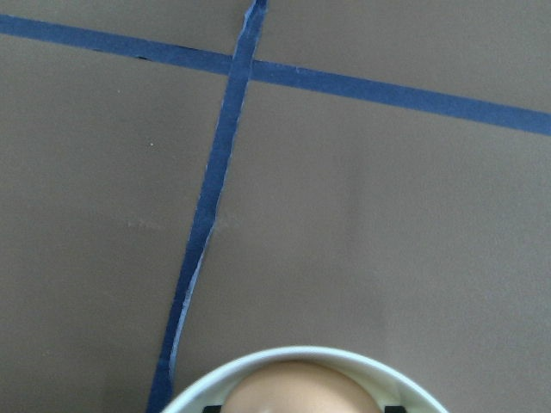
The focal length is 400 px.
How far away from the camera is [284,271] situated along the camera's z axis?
0.588 feet

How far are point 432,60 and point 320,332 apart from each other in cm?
13.5

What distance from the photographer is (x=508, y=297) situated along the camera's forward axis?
0.565ft

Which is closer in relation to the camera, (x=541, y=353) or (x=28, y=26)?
(x=541, y=353)

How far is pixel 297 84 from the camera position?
18.9cm

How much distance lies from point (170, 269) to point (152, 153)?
0.055 meters

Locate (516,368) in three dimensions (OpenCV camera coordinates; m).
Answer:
(0.102, 0.068, 0.169)

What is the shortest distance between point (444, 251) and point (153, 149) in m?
0.141

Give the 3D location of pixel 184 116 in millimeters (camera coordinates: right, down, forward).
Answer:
(-43, -44, 190)

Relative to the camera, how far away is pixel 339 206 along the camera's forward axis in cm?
18.1

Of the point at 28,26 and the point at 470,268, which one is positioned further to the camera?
the point at 28,26

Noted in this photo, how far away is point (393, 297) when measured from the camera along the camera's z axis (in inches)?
6.89

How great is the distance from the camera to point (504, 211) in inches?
6.94

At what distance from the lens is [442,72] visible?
185mm

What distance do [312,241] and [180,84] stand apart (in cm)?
9.8

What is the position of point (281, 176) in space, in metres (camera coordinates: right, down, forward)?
(0.003, -0.015, 0.184)

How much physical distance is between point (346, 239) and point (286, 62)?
0.290 feet

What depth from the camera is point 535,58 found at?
0.183 metres

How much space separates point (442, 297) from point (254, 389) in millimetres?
89

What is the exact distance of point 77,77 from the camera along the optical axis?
0.196 m
